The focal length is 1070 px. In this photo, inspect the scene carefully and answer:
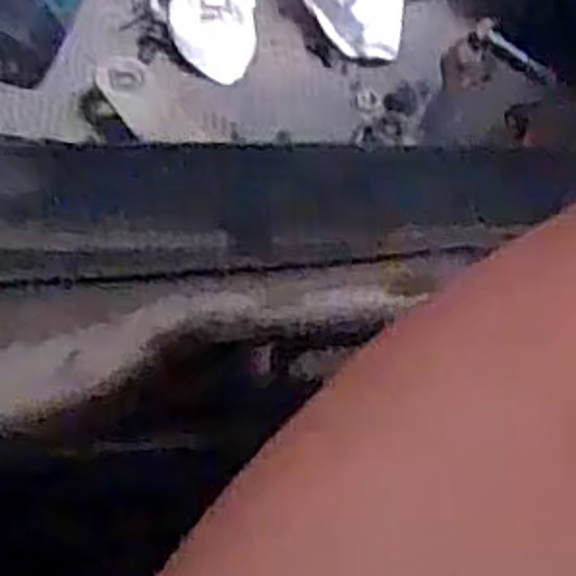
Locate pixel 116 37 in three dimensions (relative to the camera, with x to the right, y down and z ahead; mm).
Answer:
(-83, -122, 532)

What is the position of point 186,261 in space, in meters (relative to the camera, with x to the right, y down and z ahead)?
(-0.021, -0.006, 0.228)

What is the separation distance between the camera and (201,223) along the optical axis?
0.233m

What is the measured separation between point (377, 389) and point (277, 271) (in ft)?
0.193

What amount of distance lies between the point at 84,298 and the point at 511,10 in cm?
33.8

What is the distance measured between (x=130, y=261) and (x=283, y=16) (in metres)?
0.329

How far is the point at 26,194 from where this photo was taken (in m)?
0.237

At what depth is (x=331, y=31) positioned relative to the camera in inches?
20.04

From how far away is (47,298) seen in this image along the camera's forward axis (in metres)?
0.227

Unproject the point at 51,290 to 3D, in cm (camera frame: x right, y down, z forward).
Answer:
(-4.8, 0.0, 22.7)

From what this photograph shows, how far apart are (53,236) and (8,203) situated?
13 mm

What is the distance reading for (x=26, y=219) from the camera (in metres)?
0.234

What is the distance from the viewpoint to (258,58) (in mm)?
523

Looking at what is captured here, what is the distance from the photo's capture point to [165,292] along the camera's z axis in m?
0.226

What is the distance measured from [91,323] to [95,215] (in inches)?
0.96

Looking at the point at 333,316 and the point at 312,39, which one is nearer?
the point at 333,316

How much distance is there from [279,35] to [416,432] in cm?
38.8

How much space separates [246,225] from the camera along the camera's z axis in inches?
9.16

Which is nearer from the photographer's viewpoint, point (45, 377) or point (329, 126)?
point (45, 377)

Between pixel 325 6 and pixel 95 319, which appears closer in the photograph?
pixel 95 319

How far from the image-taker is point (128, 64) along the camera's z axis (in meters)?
0.494
